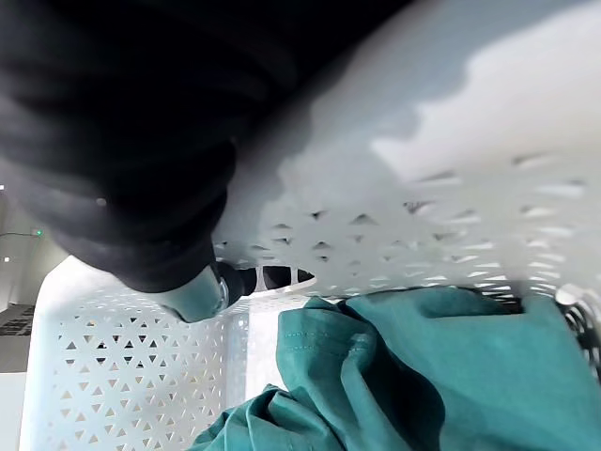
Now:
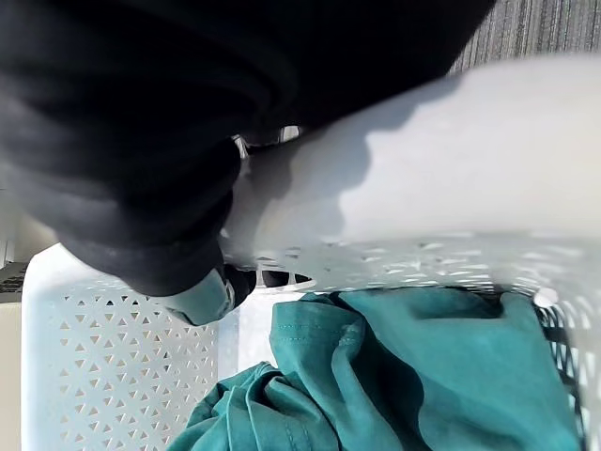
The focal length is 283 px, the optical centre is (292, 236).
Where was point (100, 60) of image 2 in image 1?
on the gripper
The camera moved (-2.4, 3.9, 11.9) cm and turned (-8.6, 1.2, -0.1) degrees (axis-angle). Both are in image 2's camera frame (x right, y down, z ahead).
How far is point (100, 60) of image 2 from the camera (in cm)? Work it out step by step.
Match in image 1: it moves with the camera, so can't triangulate
Depth ~ 3.6 cm
